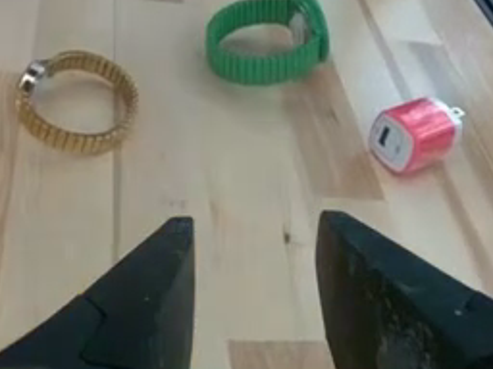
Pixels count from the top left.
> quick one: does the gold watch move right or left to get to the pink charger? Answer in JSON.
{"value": "right"}
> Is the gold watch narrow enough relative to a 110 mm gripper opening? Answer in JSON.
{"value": true}
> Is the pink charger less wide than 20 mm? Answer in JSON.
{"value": false}
